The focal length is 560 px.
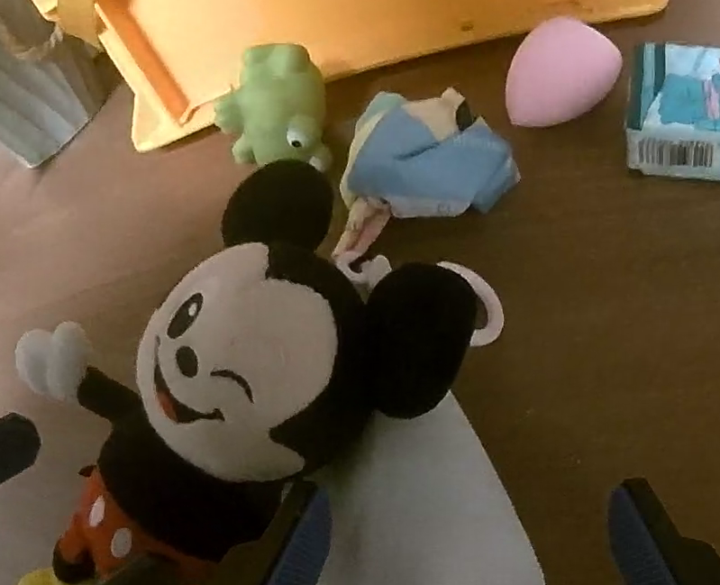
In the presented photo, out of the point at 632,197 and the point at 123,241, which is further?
the point at 123,241

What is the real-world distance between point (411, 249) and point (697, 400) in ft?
0.329

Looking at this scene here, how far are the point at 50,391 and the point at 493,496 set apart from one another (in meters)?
0.126

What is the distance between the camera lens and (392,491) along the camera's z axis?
117mm

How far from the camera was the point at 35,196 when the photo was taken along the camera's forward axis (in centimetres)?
35.9

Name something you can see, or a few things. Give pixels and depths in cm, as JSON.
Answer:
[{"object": "white cloth", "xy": [433, 533], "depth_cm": 10.9}]

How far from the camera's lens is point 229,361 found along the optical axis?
114mm

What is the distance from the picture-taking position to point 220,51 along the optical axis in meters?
0.250

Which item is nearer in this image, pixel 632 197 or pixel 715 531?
pixel 715 531

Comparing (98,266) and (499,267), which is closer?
(499,267)

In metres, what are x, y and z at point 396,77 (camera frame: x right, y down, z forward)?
(0.014, -0.101, 0.245)

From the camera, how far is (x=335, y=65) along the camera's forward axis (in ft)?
0.811

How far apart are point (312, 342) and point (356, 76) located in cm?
18.2

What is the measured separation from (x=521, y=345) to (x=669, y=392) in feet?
0.139

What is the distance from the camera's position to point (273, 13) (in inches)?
9.15

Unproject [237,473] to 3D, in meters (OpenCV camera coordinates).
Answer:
(-0.029, 0.040, 0.120)

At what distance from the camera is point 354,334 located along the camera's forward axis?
0.120m

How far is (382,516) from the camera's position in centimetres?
11.5
